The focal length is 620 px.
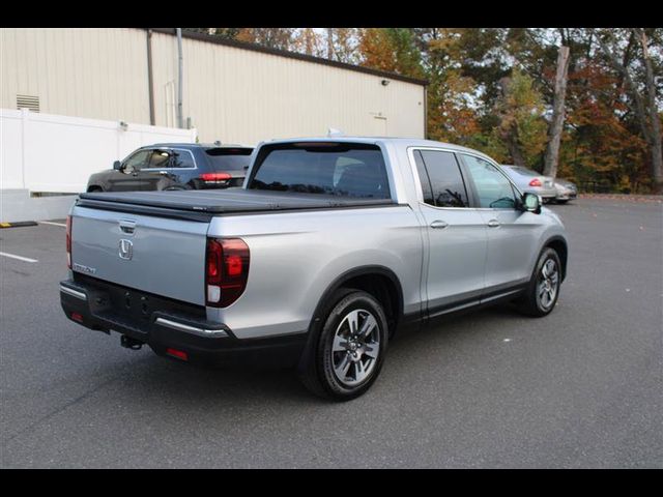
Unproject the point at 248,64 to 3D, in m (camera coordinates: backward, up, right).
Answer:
(-20.70, 6.16, -2.80)

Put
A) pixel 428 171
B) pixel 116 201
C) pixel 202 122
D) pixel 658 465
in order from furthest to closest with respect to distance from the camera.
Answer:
pixel 202 122 > pixel 428 171 > pixel 116 201 > pixel 658 465

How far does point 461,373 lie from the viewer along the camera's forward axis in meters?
4.63

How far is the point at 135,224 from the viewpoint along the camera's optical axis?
3783 millimetres

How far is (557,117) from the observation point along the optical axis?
28.5 m

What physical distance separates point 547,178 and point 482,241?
55.5 feet

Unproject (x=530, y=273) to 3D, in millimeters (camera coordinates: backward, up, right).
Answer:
(-6008, -247, 1940)

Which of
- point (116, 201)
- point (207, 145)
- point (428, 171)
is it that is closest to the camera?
point (116, 201)

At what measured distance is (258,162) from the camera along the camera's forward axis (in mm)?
5457

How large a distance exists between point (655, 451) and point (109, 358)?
3782mm

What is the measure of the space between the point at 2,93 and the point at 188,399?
14.8m

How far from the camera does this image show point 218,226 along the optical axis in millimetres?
3318

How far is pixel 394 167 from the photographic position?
15.0 feet

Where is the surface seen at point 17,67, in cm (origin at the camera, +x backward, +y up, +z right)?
(-1596, 467, -813)

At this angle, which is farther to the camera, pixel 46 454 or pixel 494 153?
pixel 494 153

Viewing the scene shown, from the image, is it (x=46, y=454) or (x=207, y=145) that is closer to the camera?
(x=46, y=454)

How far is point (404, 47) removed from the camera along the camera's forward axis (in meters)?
36.0

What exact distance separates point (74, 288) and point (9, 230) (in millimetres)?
8966

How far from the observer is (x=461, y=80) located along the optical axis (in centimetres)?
3566

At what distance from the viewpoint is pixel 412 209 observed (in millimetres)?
4531

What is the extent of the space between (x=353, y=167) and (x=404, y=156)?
1.34 ft

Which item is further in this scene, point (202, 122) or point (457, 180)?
point (202, 122)

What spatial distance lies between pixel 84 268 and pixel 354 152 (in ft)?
7.07
